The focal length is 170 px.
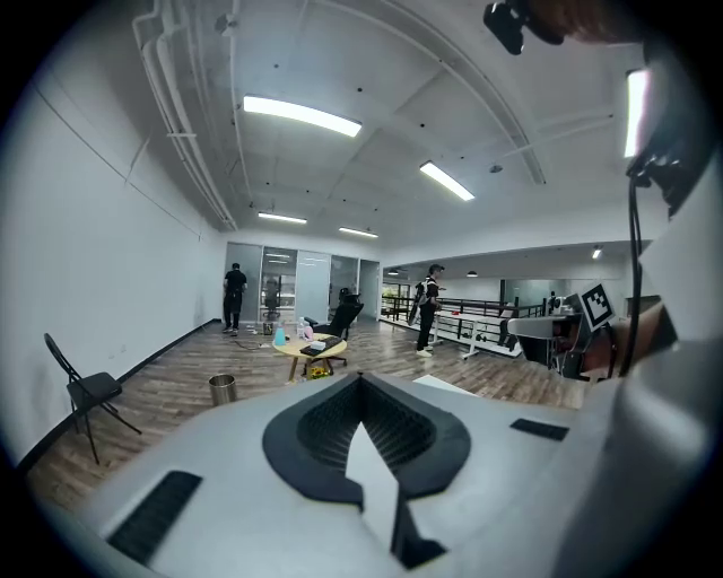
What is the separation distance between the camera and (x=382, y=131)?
2.176 meters

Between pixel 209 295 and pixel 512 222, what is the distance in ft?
24.203

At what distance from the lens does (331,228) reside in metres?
5.666

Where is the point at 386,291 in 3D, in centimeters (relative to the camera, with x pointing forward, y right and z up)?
(604.3, 97.5, -5.9)

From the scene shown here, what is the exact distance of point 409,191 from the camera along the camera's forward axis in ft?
12.664

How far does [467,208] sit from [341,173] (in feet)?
10.137

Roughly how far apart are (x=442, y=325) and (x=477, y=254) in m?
2.218

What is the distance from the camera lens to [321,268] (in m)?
5.572

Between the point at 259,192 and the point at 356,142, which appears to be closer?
the point at 356,142

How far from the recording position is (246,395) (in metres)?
1.418

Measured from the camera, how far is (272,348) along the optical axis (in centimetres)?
287.9

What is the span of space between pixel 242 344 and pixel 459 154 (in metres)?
5.332

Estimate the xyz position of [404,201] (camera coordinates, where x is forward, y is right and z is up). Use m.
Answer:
(4.401, 1.272, 2.491)

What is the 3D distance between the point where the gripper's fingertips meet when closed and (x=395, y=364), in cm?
284.6

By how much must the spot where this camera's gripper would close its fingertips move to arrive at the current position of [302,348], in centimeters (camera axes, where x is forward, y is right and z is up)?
(107.0, -42.6, -37.1)

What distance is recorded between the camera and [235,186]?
339.9 centimetres

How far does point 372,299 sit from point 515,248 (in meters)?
4.636

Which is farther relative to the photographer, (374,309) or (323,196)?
(374,309)

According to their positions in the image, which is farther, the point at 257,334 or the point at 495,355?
the point at 257,334

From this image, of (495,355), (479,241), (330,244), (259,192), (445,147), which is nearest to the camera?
(445,147)

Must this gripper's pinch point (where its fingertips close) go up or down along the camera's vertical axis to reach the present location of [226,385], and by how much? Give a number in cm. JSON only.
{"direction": "down", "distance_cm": 77.0}

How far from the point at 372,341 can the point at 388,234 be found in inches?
162.36

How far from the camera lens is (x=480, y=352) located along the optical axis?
3.053 meters

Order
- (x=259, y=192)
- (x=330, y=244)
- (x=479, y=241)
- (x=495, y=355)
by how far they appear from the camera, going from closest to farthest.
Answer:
(x=495, y=355) < (x=479, y=241) < (x=259, y=192) < (x=330, y=244)

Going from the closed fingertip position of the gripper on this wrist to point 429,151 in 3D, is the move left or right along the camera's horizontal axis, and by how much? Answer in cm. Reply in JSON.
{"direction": "right", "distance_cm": 126.5}

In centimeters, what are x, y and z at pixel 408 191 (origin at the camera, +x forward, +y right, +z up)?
(386.4, 122.4, 248.7)

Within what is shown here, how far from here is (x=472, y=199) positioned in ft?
10.812
